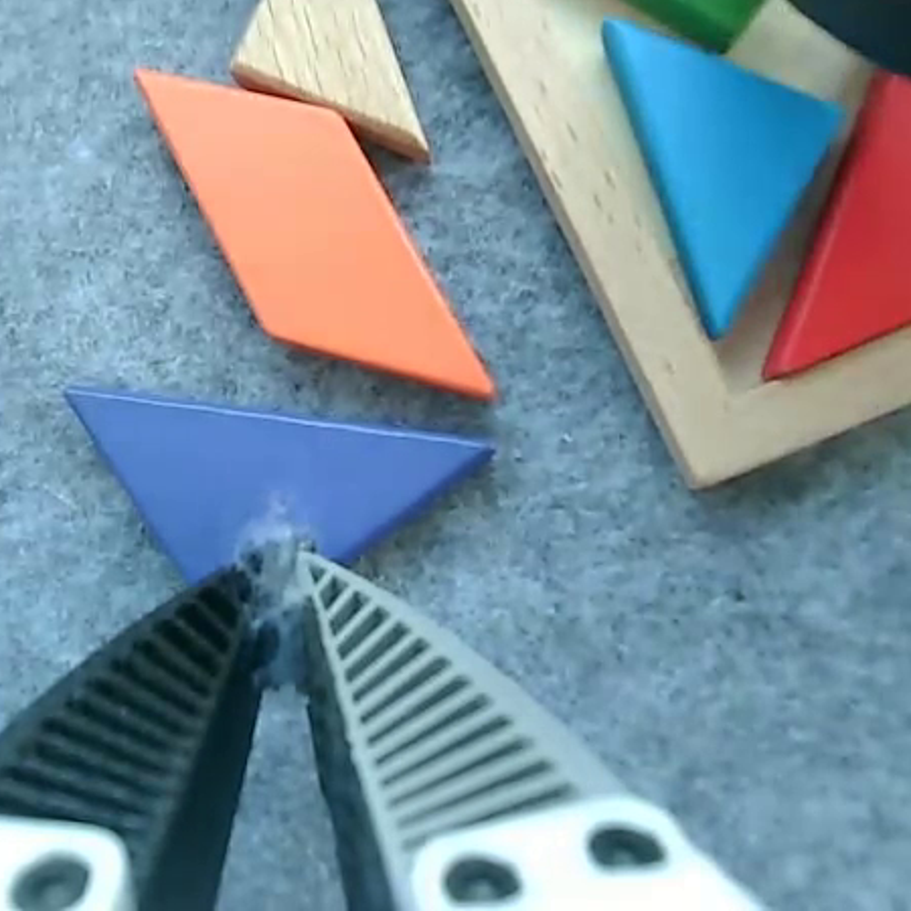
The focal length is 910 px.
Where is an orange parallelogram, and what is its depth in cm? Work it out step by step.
Location: (324, 262)
Endpoints: (237, 278), (385, 194)
Size in pixels = sqrt((385 - 237)^2 + (278 - 194)^2) = 170 px
True size ≈ 2.5 cm
Depth = focal length * true size / size in pixels = 910 * 2.5 / 170 = 13.4 cm
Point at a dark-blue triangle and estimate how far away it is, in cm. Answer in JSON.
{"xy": [217, 476], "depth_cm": 13.4}
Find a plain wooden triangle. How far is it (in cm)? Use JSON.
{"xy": [316, 41], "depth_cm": 13.8}
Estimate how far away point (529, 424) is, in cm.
13.6
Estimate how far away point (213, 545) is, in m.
0.133
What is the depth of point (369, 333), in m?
0.133
